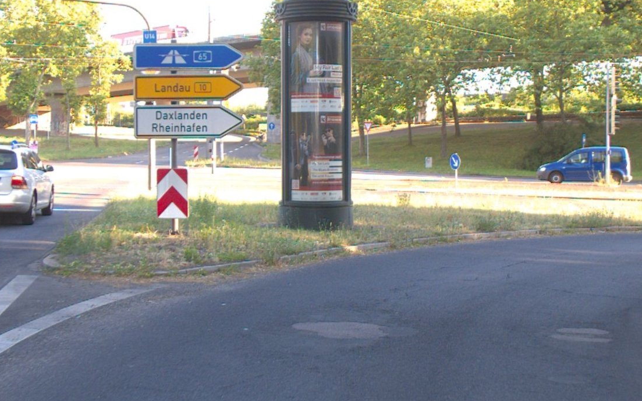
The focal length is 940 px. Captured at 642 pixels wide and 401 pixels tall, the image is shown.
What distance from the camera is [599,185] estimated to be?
144ft

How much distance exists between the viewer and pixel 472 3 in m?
66.4

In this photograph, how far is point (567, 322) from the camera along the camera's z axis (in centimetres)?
1011

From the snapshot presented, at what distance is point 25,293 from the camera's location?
1011 centimetres

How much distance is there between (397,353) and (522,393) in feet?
4.76

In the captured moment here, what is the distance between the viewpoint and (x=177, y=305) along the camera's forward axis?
9.85 m

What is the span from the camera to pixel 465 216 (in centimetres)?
2303

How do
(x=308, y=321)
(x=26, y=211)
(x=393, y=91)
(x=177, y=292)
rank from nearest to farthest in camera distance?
(x=308, y=321), (x=177, y=292), (x=26, y=211), (x=393, y=91)

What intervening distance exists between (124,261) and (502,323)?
15.6ft

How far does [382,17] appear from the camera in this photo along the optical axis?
67.5m

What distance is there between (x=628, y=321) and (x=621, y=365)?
8.50 ft

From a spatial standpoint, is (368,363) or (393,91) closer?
(368,363)

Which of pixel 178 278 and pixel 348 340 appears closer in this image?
pixel 348 340

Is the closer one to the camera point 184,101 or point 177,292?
point 177,292

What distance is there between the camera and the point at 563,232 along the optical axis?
72.2 ft

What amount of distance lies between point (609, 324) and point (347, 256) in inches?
221

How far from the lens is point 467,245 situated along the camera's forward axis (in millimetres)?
18599

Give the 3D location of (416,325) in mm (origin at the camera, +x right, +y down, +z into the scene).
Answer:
(931, 1170, 9356)

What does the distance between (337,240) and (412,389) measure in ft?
32.9

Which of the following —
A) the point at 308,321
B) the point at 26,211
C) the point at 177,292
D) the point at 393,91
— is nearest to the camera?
the point at 308,321

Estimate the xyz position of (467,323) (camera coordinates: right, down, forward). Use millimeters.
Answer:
(1493, 1191, 9746)

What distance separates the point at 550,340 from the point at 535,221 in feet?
47.0

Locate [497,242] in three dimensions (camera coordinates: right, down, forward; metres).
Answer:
(3.58, 0.81, 19.35)
